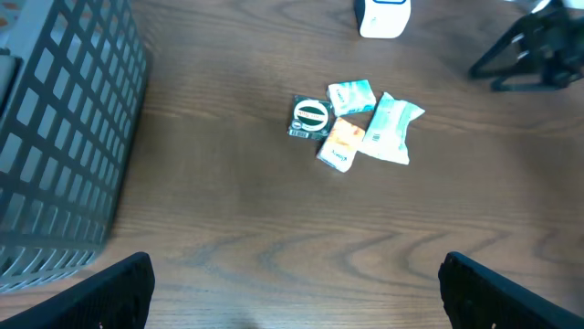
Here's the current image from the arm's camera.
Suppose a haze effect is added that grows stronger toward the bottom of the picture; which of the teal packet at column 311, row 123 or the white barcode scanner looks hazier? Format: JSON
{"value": "the teal packet"}
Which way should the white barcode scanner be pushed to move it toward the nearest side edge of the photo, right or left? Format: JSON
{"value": "right"}
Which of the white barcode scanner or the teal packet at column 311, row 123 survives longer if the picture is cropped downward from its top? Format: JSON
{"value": "the teal packet"}
